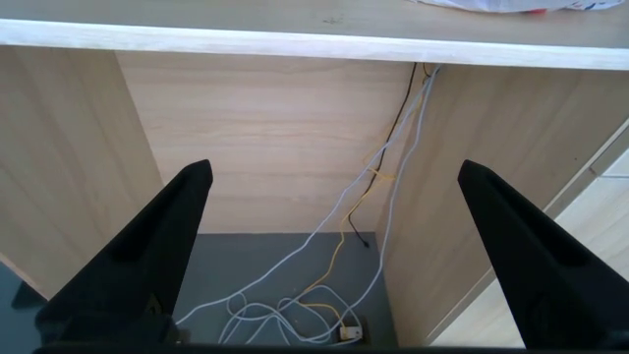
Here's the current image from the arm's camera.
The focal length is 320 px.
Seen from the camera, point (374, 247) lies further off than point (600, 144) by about 83 centimetres.
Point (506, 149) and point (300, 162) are 58 centimetres apart.
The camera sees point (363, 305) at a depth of 109 centimetres.
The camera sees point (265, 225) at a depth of 121 centimetres.
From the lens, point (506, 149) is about 54 centimetres away.
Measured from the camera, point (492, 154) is 57 centimetres away.
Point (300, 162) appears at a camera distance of 98 centimetres.
